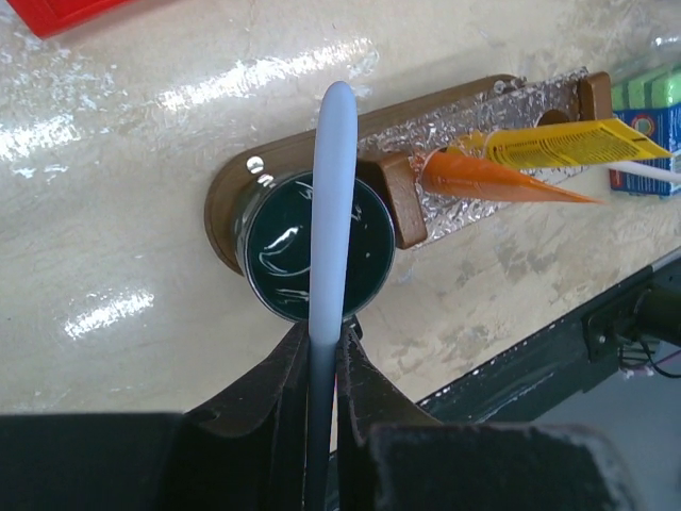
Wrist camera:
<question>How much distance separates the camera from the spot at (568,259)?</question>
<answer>Looks like 0.475 meters.</answer>
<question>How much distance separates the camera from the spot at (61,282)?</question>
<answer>Looks like 0.283 meters.</answer>
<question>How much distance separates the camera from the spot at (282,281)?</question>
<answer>Looks like 0.232 meters.</answer>
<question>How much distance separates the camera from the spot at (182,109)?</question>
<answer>Looks like 0.286 meters.</answer>
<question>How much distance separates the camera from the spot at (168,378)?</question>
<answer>Looks like 0.328 meters.</answer>
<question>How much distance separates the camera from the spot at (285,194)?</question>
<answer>Looks like 0.218 meters.</answer>
